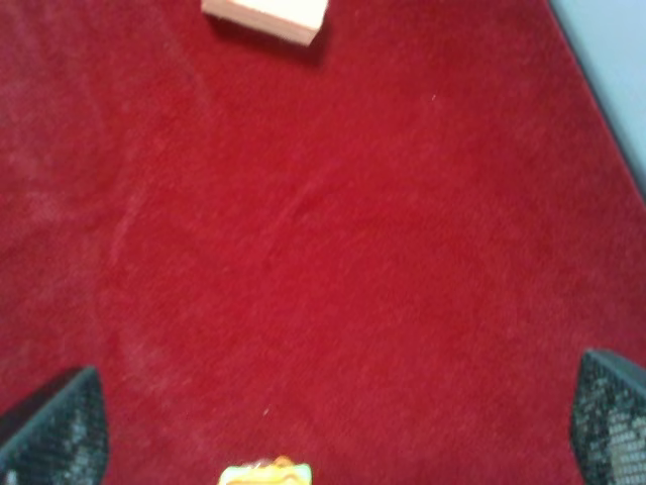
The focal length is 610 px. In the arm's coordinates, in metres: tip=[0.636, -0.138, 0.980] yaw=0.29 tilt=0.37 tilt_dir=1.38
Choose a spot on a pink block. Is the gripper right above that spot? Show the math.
Pink block: at (264, 15)
Going straight down, the gripper lands at: (255, 271)
Offset right in the picture ≈ 0.007 m
Offset up in the picture ≈ 0.145 m
Picture right, in the arm's axes = (cos(yaw), sin(yaw)) = (cos(0.29), sin(0.29)) = (0.958, 0.286)
Picture up, in the arm's axes = (-sin(yaw), cos(yaw)) = (-0.286, 0.958)
Move = offset right * picture right + offset up * picture up = 0.007 * (0.958, 0.286) + 0.145 * (-0.286, 0.958) = (-0.035, 0.141) m
Goal = tip + move = (0.636, -0.138) + (-0.035, 0.141) = (0.601, 0.003) m
Distance to move = sqrt((-0.035)^2 + 0.141^2) = 0.145 m
Lined up (within 0.02 m)? 0.145 >= 0.02, so no
